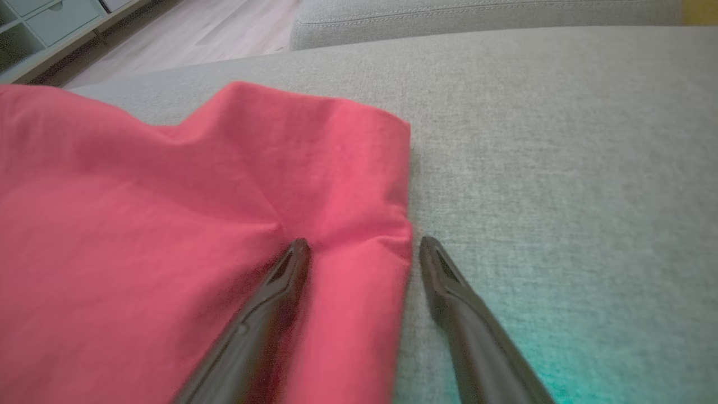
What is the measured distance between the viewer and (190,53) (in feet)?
4.39

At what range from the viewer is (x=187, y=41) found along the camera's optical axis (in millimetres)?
1462

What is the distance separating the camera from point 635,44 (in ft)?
0.48

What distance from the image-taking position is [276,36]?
1245 mm

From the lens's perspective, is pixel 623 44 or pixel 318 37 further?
pixel 318 37

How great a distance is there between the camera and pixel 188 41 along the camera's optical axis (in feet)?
4.79

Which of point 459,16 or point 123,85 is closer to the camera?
point 123,85

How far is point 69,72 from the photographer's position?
1.62 meters

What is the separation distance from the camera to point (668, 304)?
0.231ft

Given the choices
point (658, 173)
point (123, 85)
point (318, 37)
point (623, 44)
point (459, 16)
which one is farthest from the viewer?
point (318, 37)

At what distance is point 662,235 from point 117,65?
7.213 feet

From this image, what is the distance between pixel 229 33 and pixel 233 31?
0.03 metres

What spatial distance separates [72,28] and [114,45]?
32.3 centimetres

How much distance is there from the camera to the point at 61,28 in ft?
4.55

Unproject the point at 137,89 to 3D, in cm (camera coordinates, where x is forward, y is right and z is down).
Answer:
(26.4, -21.8, -13.3)

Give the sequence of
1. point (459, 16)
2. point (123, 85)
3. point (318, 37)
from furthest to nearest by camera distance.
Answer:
point (318, 37), point (459, 16), point (123, 85)

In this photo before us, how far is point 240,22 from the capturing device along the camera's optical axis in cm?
147.5

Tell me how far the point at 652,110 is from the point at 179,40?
2055mm

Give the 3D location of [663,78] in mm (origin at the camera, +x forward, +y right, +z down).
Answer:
(123, 146, -70)

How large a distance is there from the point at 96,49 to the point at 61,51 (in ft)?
1.60

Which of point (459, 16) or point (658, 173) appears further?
point (459, 16)

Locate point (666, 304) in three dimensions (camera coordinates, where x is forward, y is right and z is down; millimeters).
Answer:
(70, 83, 22)

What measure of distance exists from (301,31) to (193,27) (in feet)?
5.63
